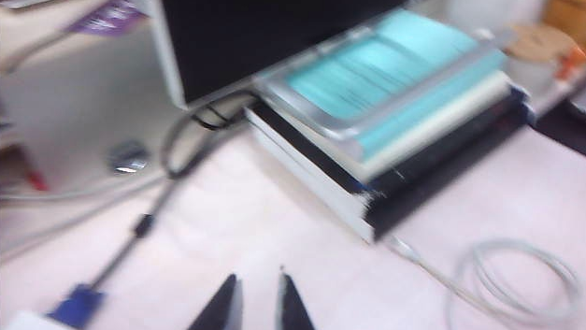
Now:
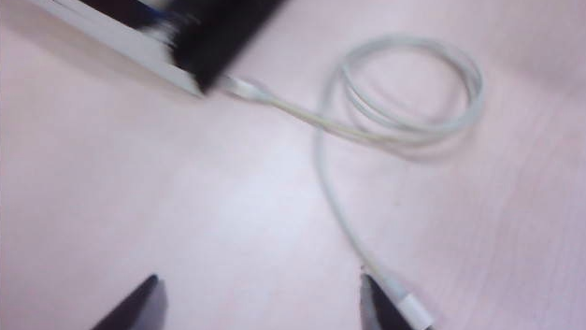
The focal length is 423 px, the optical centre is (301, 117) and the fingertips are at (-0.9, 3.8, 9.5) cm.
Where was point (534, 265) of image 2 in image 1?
out of view
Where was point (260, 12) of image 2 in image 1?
[421, 199]
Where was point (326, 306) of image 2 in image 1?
out of view
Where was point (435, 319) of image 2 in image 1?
out of view
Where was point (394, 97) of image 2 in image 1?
[511, 284]
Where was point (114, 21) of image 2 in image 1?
[337, 186]
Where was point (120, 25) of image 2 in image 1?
[341, 190]
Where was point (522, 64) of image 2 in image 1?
out of view
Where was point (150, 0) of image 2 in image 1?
[361, 179]
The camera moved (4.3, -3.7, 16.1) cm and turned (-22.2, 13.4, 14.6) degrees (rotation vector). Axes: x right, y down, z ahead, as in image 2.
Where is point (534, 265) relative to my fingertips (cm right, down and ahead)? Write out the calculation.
In image 1: out of view, so can't triangulate
Estimated depth ≈ 22.7 cm
Right of the camera = (x - centre x) × depth / focal length = (534 - 301) × 22.7 / 423 = 12.5 cm
Down from the camera = (y - centre y) × depth / focal length = (265 - 117) × 22.7 / 423 = 7.9 cm
From the fingertips = (right, down, depth) - fingertips = (12.5, 7.9, 22.7) - (-0.9, 3.8, 9.5) = (13.4, 4.1, 13.2) cm
Between the fingers? no
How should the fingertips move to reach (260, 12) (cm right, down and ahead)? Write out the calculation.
In image 1: (421, 199)
Lens distortion: small
Corrected for the turn = (421, 199) rotated by (22.2, -13.4, -14.6) degrees = (315, 14)
Parallax in x = 315 - 260 = 55 px
Pixels from centre = 315 - 301 = 14 px
Depth = (focal length × move right - pixels from centre × move ahead) / parallax = (423 × 4.3 - 14 × 16.1) / 55 = (1818.9 - 225.4) / 55 = 1593.5 / 55 = 29.0 cm
Right of the camera = (x - centre x) × depth / focal length = (260 - 301) × 29.0 / 423 = -2.8 cm
Down from the camera = (y - centre y) × depth / focal length = (12 - 117) × 29.0 / 423 = -7.2 cm
From the fingertips = (right, down, depth) - fingertips = (-2.8, -7.2, 29.0) - (-0.9, 3.8, 9.5) = (-1.9, -11.0, 19.5) cm
Between the fingers? no
